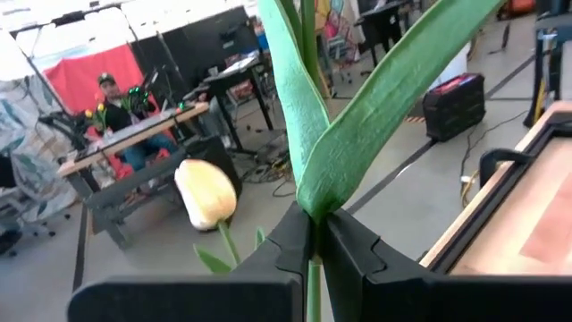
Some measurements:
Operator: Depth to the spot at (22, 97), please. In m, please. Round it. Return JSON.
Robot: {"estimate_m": 3.5}
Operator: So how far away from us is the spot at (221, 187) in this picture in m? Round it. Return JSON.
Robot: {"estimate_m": 0.2}
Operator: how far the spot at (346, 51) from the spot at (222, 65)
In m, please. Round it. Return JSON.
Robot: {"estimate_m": 2.8}
